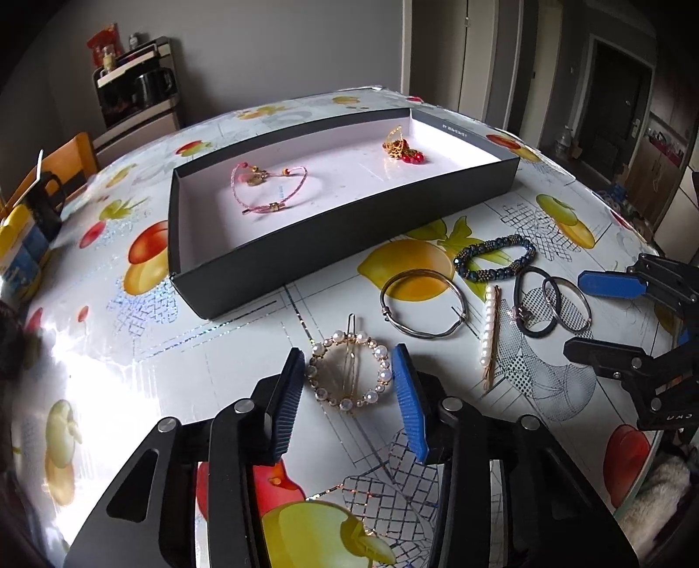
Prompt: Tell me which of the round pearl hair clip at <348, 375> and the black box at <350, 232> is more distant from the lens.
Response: The black box

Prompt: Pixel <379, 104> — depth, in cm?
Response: 44.5cm

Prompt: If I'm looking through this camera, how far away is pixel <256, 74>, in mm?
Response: 961mm

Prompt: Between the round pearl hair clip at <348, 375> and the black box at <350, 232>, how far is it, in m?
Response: 0.082m

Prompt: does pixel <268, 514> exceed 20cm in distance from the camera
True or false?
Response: False

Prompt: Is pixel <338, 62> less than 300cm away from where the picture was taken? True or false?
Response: True

